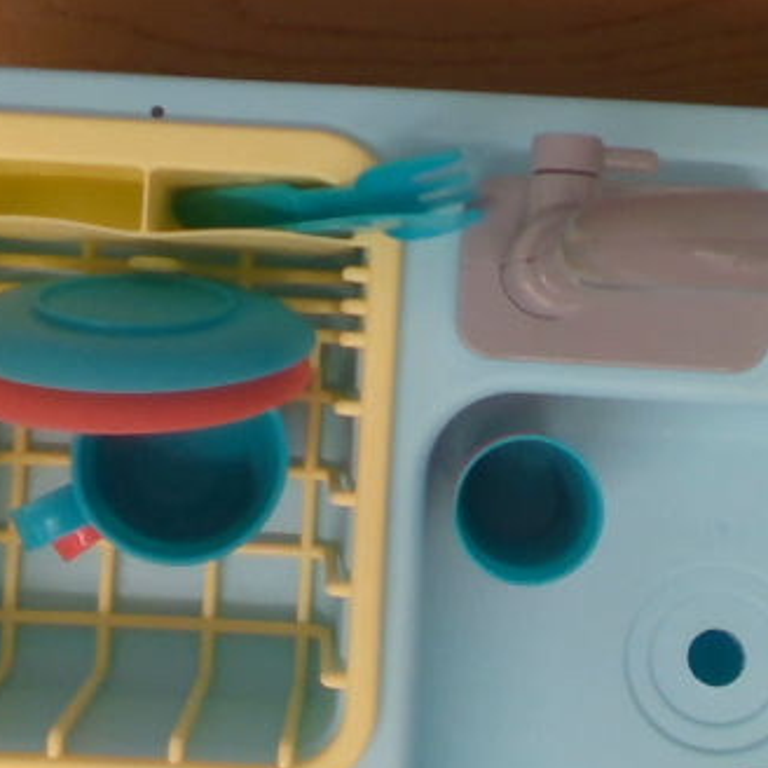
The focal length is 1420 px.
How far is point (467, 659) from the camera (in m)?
0.456
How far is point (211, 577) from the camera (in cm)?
44.7
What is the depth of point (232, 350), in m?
0.360
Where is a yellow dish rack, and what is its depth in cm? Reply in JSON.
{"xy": [17, 668], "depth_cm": 44.9}
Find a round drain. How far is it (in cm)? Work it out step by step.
Location: (720, 640)
Opposite edges: (721, 570), (721, 750)
Span in the image = 750 - 570 = 180 px
Physical span: about 5.7 cm
Distance = focal length * physical span / span in the image = 1420 * 5.7 / 180 = 45.0 cm
